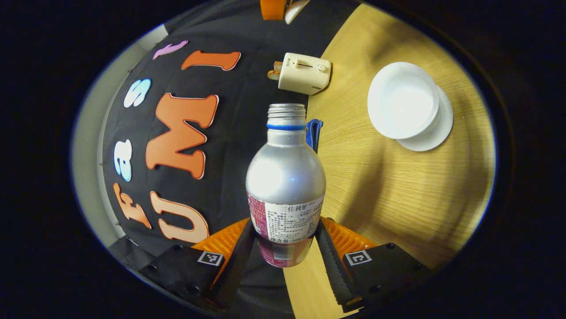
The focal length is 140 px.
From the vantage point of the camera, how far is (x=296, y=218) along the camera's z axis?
0.094 metres

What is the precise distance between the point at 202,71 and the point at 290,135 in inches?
26.58

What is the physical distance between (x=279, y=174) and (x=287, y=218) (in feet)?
0.122

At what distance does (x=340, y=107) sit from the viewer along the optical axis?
32.3cm

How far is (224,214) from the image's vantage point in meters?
0.555

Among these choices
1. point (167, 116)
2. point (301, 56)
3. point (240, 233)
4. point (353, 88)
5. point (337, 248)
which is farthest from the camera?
point (167, 116)

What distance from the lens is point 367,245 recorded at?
78mm

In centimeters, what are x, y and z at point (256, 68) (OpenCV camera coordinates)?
(-13.1, -53.1, 55.7)

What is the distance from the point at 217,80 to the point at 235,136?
0.324 m

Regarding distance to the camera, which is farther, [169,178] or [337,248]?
[169,178]

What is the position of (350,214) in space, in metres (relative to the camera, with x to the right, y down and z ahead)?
(0.119, 0.105, 0.214)

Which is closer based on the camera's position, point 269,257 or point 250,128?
point 269,257

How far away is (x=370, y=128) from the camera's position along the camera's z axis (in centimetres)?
20.7

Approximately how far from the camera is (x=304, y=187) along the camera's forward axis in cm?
8.9

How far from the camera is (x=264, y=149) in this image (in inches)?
3.98

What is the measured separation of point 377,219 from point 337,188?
0.135m

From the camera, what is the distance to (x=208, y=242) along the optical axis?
87mm

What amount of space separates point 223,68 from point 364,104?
633 mm

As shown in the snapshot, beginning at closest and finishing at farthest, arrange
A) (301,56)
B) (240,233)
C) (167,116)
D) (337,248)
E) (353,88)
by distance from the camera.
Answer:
1. (337,248)
2. (240,233)
3. (353,88)
4. (301,56)
5. (167,116)

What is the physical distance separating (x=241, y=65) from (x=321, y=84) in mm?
428

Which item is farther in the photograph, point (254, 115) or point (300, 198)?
point (254, 115)

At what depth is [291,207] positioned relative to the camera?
0.090m

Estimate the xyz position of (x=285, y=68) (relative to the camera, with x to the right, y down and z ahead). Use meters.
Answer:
(0.010, -0.346, 0.369)
